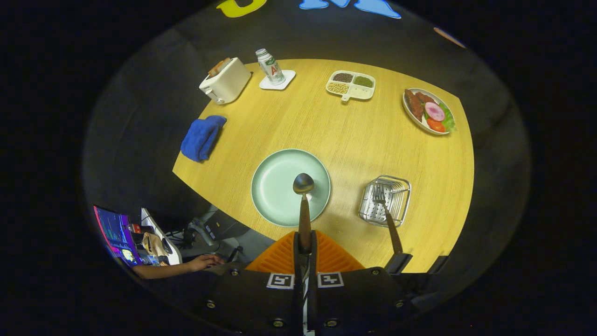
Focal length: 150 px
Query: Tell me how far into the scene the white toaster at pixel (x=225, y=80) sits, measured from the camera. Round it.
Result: 45 centimetres.
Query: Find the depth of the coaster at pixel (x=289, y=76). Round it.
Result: 52 centimetres.
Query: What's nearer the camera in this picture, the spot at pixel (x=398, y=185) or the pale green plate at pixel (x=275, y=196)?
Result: The spot at pixel (x=398, y=185).
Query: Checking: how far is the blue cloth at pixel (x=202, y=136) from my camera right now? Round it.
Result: 44 centimetres.
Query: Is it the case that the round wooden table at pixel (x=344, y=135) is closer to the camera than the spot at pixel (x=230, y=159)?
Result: Yep.
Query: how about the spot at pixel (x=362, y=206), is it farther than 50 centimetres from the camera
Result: Nope.
